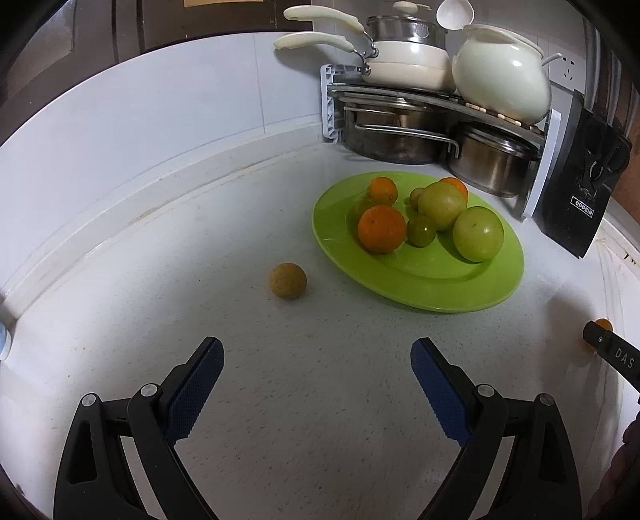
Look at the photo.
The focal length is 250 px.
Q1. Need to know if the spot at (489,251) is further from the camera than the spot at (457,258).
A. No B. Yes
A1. A.

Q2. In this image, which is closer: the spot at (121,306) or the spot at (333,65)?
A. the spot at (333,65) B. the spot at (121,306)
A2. B.

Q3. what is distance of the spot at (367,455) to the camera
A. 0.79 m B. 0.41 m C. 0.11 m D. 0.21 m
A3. C.

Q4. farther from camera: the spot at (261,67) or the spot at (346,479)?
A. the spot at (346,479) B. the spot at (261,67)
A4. B.

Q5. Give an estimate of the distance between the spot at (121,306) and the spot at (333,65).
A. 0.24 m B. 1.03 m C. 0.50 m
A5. C.

